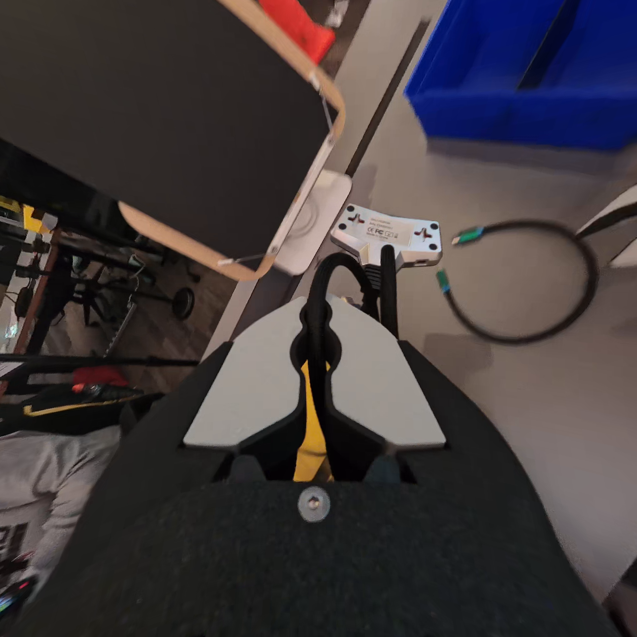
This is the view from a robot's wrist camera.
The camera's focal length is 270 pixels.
From the lens, the spot at (x=26, y=218) is about 1.633 m away.
The photo places the spot at (x=523, y=163) at a depth of 0.393 m.
The distance from the camera to the spot at (x=326, y=464) comes out to 0.433 m.
